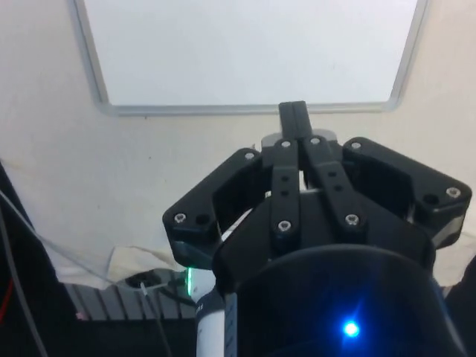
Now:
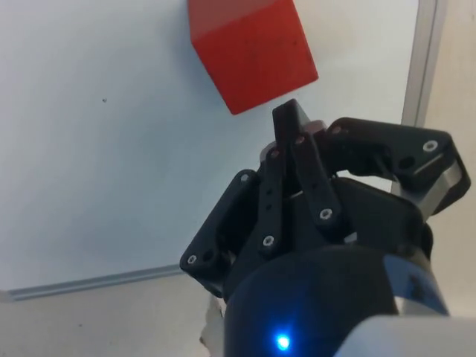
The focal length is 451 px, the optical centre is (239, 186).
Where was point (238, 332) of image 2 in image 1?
on the gripper
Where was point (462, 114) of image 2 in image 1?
[456, 10]
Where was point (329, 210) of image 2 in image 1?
moved
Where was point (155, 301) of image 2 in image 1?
[214, 141]
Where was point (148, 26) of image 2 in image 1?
out of view
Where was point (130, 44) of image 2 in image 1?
out of view
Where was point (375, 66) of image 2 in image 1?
out of view
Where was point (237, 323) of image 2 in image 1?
on the gripper
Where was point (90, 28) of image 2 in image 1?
out of view
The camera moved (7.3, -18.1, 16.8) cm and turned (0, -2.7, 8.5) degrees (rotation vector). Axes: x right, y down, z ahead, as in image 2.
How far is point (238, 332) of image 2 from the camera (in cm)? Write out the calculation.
Same point in image 1: it moves with the camera, so can't triangulate
Estimated depth ≈ 11.2 cm
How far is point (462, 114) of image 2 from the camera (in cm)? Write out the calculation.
Same point in image 1: (456, 10)
Lens distortion: small
Without the rotation = (456, 10) rotated by (0, 2.7, -8.5) degrees = (453, -26)
Disparity in y = -26 - 114 = -140 px
Pixels from centre = -26 - 186 = -212 px
Depth = (focal length × move down - pixels from centre × move ahead) / disparity = (451 × (-18.1) - (-212) × 16.8) / (-140) = (-8163.1 - (-3561.6)) / (-140) = -4601.5 / (-140) = 32.9 cm
